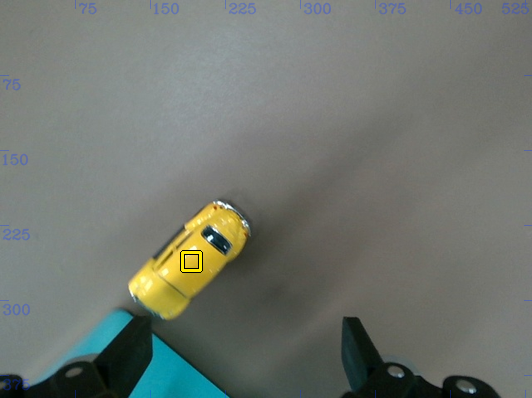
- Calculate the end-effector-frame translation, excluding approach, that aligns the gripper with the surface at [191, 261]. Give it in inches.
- 1.8in to the left, then 0.5in up.
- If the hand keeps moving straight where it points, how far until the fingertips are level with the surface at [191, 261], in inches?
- 2.9in.
